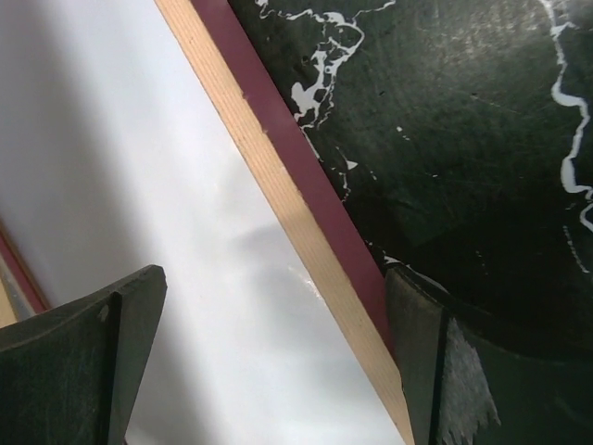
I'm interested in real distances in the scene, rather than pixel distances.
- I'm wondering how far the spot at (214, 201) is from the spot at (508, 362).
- About 0.152 meters.
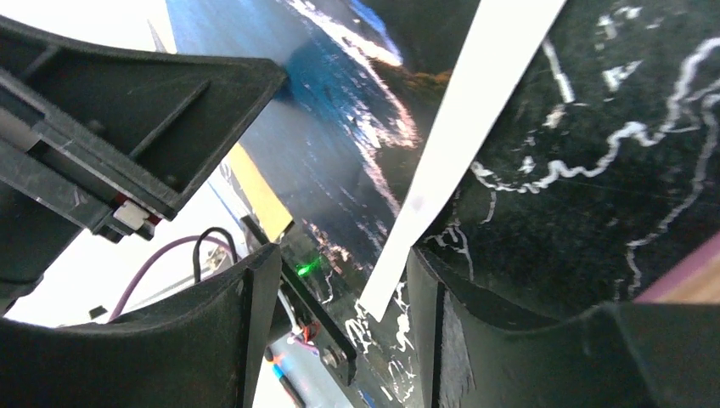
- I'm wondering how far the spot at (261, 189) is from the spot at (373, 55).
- About 0.189 meters.
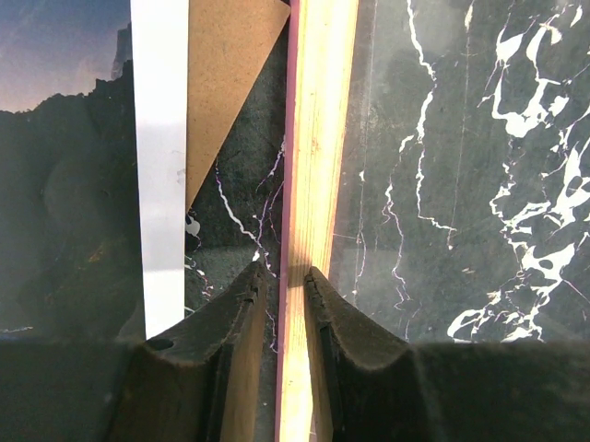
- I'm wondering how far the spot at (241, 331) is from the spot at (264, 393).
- About 0.144 meters.
